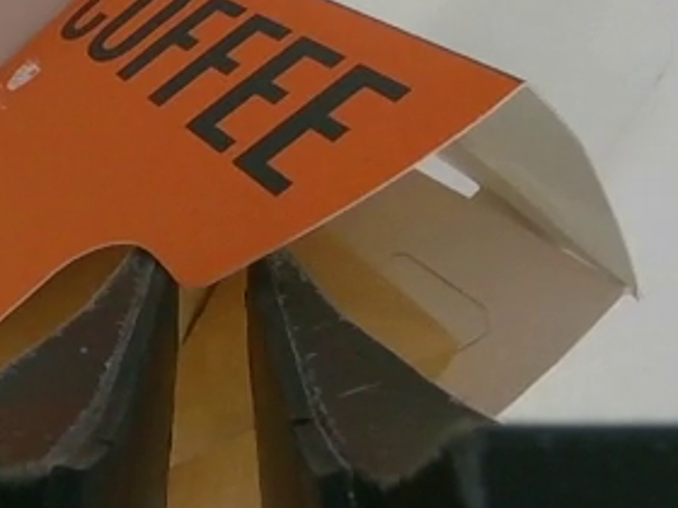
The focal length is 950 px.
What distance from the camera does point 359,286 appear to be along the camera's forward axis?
0.18 metres

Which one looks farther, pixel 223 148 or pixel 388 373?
pixel 223 148

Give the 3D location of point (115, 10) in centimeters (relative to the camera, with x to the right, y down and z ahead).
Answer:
(-4.8, -5.2, 19.4)

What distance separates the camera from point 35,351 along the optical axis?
0.09 metres

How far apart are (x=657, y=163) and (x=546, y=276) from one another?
245mm

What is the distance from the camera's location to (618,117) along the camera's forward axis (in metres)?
0.36

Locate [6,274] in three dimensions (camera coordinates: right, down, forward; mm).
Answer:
(-52, 3, 143)

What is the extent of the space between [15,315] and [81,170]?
0.03m

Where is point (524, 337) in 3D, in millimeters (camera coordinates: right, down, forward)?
(30, 13, 168)

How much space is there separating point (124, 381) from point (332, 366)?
0.063ft

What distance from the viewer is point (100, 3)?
0.659ft

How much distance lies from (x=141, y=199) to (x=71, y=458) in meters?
0.08

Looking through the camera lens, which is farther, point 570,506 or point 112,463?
point 112,463

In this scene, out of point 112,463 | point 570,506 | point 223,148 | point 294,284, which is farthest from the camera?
point 223,148

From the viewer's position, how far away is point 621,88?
35.8 cm

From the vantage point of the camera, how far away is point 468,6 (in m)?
0.29

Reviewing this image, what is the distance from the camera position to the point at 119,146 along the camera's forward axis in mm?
153

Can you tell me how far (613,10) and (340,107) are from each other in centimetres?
23.2

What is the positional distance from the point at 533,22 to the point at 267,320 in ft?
0.77

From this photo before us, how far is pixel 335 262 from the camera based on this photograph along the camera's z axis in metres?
0.18

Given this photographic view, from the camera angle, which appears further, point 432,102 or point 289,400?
point 432,102

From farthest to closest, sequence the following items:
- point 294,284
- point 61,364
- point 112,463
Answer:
point 294,284, point 61,364, point 112,463

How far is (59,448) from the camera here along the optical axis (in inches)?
2.64
